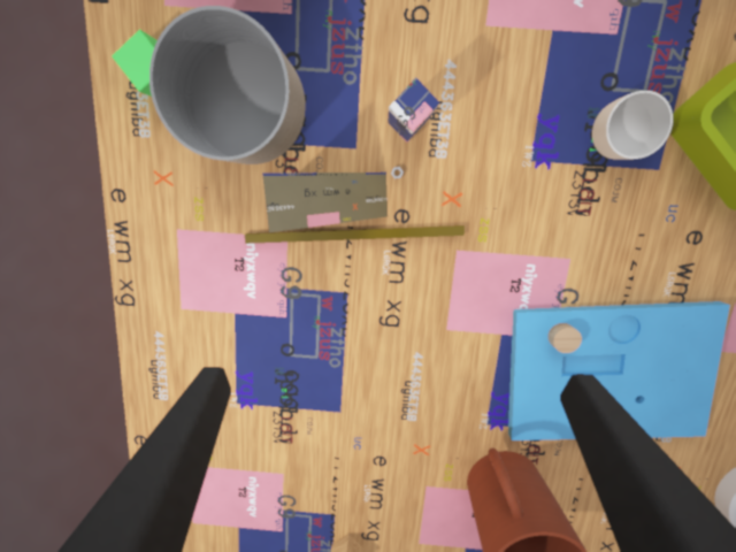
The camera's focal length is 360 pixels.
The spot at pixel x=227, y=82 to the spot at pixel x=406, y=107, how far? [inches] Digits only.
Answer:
6.7
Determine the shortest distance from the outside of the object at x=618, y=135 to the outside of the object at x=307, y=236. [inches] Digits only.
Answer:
5.2
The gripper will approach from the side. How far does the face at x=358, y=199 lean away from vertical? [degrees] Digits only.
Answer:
43
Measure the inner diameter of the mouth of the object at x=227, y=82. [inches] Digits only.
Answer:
3.9
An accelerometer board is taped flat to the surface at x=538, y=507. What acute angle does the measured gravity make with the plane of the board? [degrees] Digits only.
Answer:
2
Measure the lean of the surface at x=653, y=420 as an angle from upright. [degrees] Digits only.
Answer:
90
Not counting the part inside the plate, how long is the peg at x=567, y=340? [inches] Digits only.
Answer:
0.5
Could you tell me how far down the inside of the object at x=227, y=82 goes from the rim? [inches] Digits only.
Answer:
2.3
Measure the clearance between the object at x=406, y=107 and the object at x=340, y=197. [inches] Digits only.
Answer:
1.2
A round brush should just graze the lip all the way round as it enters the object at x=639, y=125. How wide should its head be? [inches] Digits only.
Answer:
1.9
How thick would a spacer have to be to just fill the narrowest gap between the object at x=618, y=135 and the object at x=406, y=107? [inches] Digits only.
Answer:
5.6
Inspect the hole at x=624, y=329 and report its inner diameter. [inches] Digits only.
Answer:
1.2
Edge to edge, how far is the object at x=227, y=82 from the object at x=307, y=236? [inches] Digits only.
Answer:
2.5
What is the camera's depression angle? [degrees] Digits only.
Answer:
76
